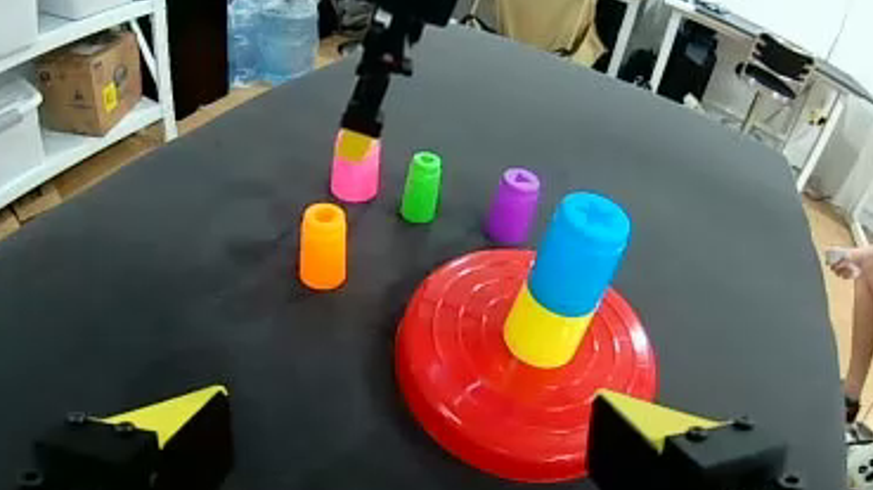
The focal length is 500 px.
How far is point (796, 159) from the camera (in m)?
2.294
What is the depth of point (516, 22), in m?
1.934
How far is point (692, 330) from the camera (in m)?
0.349
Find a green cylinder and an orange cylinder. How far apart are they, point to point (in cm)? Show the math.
Green cylinder: pixel (424, 173), depth ≈ 38.7 cm
Orange cylinder: pixel (325, 226), depth ≈ 31.2 cm
Difference across the image ≈ 7.6 cm
Depth difference = 38.7 - 31.2 = 7.5 cm
Straight-line distance = sqrt(difference across the image^2 + depth difference^2) = sqrt(7.6^2 + 7.5^2) = 10.7 cm
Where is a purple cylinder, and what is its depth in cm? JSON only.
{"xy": [514, 209], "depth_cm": 38.9}
